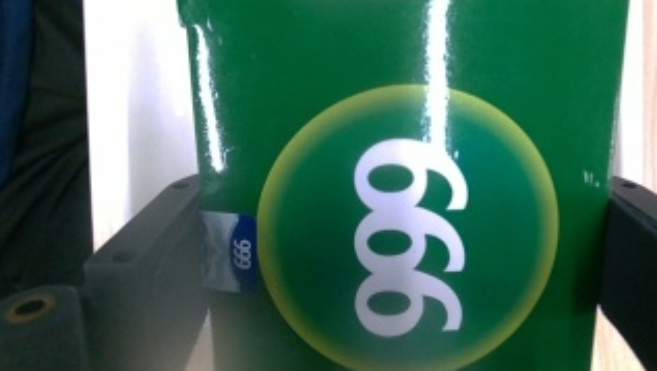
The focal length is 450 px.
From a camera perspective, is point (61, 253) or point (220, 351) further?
point (61, 253)

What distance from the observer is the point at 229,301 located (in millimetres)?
86

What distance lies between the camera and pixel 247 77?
0.244 ft

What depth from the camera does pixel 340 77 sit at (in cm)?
7.3

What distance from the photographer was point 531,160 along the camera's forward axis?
0.074m

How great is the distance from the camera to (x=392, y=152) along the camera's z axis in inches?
2.92

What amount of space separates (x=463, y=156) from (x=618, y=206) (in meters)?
0.030

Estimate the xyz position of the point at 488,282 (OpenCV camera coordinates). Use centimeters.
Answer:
(2.8, 1.7, 7.9)

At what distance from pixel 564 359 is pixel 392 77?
6.2 cm

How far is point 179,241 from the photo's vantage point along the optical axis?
7.7 cm

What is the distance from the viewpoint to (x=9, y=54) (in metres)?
0.336

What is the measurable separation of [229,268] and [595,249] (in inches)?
2.64

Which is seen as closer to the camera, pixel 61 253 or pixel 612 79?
pixel 612 79

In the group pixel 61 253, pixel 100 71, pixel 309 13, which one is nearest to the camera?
pixel 309 13

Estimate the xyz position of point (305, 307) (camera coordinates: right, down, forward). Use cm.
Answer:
(-0.4, 2.2, 8.3)

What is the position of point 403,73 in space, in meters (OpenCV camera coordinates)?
(0.012, -0.018, 0.072)

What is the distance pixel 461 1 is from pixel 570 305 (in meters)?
0.058

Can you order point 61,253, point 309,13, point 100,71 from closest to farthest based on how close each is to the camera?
point 309,13 < point 100,71 < point 61,253

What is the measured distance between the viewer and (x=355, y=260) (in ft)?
0.259

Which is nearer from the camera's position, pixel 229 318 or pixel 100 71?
pixel 229 318

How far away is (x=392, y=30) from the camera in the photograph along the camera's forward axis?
0.070 meters

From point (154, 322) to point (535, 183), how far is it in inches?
2.55

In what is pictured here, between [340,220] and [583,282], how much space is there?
0.152ft
